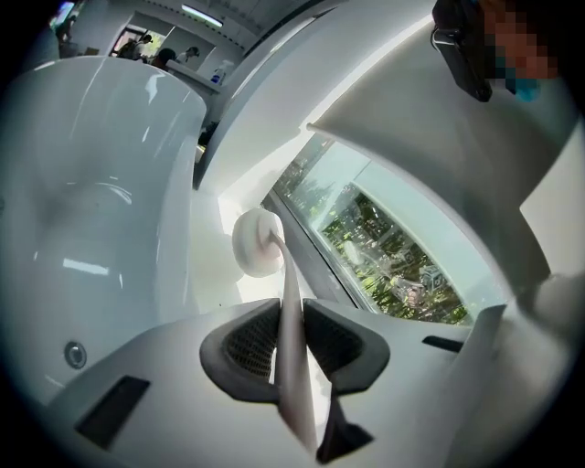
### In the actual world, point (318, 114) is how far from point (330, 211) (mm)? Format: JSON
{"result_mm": 471}

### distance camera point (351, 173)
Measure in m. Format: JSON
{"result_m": 0.583}

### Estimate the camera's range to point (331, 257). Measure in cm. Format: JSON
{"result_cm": 47.8}

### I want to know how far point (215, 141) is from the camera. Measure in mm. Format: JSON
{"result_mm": 313}

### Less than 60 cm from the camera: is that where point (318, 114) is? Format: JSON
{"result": true}

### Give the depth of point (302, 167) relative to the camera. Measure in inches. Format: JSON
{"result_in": 29.3}

